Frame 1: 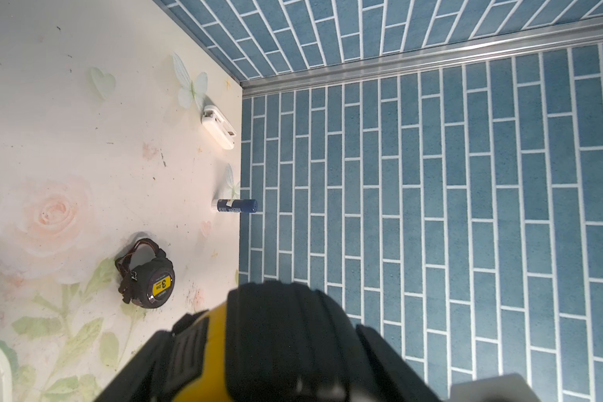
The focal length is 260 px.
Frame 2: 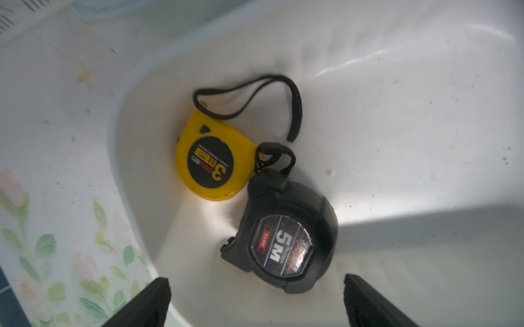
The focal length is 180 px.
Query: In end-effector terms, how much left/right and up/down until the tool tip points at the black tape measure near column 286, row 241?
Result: Adjust 1.9 cm right and 0.4 cm up.
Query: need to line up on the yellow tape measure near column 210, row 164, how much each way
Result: Slide 3.3 cm left and 3.6 cm up.
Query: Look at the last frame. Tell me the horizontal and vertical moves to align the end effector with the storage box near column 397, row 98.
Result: Jog 9.1 cm right and 7.6 cm up.
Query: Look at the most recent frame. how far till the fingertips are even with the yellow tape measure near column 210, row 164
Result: About 5.6 cm.
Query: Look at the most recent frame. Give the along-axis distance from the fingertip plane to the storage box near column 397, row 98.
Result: About 6.3 cm, forward only.
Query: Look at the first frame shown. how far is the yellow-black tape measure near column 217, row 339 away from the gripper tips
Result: My estimate: 2.6 cm.
